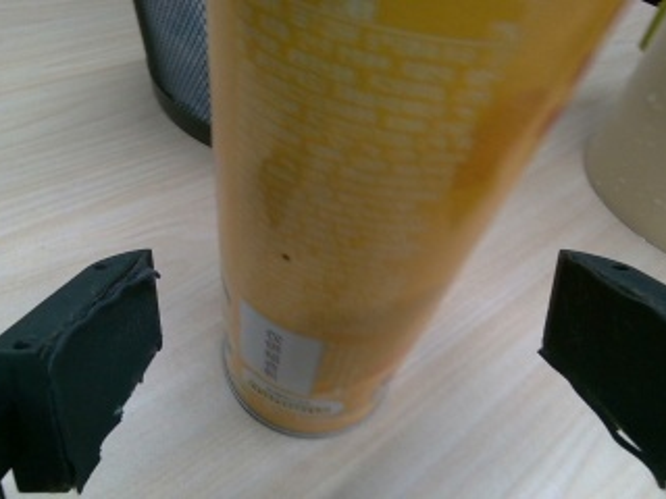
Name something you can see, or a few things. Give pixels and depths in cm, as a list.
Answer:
- can (373, 156): 7.7 cm

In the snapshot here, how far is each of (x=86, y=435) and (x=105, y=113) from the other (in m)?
0.245

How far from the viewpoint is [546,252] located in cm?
24.5

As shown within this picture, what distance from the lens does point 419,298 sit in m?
0.113

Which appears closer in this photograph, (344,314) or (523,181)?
(344,314)

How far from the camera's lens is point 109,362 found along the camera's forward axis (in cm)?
7.3

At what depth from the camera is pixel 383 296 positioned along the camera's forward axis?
0.105 meters

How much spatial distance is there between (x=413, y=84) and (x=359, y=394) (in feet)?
0.346

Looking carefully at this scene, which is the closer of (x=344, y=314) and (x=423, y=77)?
(x=423, y=77)

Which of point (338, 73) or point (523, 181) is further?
point (523, 181)

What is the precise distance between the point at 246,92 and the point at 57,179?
0.626 ft

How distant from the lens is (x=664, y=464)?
7.1cm

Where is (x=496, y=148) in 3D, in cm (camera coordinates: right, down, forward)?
(2.8, -1.7, 7.9)

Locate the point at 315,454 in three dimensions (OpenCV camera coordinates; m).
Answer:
(-0.007, 0.074, 0.162)

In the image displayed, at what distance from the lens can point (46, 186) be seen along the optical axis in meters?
0.219

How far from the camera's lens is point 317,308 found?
0.108 metres

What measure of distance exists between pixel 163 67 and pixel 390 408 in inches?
7.97

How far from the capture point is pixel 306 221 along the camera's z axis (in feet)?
0.296
